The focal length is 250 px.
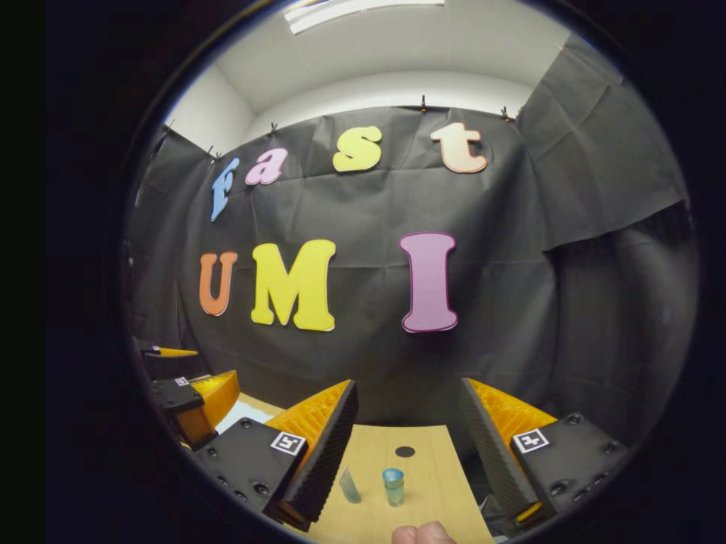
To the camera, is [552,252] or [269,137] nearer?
[552,252]

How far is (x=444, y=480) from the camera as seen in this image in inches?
14.69

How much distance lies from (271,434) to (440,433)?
31.95 inches

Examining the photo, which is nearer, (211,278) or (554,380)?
(554,380)

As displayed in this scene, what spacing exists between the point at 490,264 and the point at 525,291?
147 millimetres

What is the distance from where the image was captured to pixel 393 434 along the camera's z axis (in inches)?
25.11

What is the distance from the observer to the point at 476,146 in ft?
2.314

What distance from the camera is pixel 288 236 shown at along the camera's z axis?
791 millimetres

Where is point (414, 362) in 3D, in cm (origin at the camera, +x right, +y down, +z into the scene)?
(14.4, 29.4, 66.2)

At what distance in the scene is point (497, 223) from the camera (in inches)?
26.22

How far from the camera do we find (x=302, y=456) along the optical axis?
0.206 feet

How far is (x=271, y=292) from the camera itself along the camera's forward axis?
0.770m

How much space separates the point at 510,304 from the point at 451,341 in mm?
218

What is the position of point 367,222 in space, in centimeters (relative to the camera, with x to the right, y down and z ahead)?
(1.0, -17.3, 74.9)

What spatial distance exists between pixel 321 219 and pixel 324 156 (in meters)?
0.278

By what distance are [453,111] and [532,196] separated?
0.488 meters

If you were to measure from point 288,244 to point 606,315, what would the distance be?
990 mm

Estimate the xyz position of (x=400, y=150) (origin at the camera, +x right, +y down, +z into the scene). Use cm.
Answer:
(10.8, -47.8, 75.9)

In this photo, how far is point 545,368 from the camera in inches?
23.16

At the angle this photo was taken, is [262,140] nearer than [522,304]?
No

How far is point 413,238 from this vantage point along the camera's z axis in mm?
700
